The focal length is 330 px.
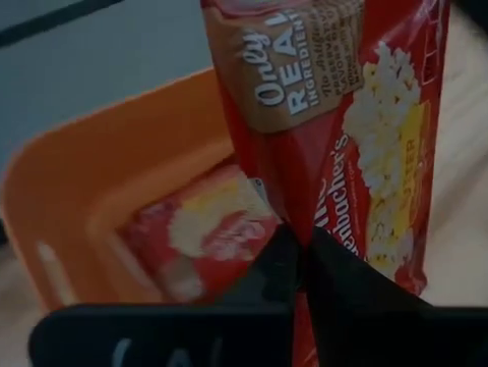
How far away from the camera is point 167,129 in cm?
31.9

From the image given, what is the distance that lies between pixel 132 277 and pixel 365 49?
1.048 feet

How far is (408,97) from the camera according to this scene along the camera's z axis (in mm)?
115

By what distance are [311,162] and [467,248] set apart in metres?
0.431

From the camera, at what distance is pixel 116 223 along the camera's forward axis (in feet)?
1.179

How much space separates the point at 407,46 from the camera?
0.105 metres

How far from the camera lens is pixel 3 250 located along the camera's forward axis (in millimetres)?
334

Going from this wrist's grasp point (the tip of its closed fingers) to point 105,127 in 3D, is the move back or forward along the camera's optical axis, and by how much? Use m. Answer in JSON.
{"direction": "forward", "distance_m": 0.165}

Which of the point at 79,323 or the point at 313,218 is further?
the point at 313,218

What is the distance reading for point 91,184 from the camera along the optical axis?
31.8 cm

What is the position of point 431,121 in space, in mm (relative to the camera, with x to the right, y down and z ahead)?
(77, -26, 129)

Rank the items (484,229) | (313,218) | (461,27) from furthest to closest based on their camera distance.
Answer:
(461,27) → (484,229) → (313,218)

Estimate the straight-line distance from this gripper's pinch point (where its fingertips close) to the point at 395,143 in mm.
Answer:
52

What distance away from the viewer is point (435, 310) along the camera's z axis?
0.035 metres

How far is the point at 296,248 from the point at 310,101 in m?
0.039

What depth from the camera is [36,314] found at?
0.318 m

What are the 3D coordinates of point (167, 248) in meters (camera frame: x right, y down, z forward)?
(-0.078, 0.067, 0.348)

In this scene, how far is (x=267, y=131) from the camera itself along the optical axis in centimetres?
8.5

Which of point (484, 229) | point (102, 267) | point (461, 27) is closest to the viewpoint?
point (102, 267)

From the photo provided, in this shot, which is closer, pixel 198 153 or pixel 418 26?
pixel 418 26

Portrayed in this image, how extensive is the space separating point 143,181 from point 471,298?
42.3cm

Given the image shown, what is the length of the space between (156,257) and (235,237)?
83 millimetres

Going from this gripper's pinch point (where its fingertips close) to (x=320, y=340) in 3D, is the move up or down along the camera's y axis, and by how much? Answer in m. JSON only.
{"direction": "down", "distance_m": 0.020}

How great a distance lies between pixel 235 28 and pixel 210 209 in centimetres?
30.3

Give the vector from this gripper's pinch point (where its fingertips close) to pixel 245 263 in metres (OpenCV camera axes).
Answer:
(-0.018, 0.064, 0.240)

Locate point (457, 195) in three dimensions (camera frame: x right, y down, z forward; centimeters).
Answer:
(30.0, 1.6, 43.5)

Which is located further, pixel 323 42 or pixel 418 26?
pixel 418 26
